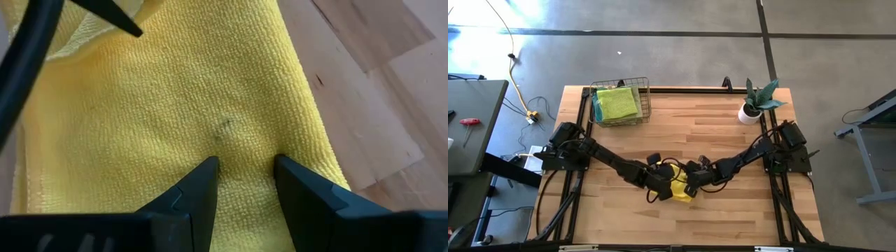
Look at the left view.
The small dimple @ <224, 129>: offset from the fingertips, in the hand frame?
The move that takes the tool tip to the small dimple @ <224, 129>, in its own frame, is 12 mm to the left, 17 mm up and 5 mm forward.
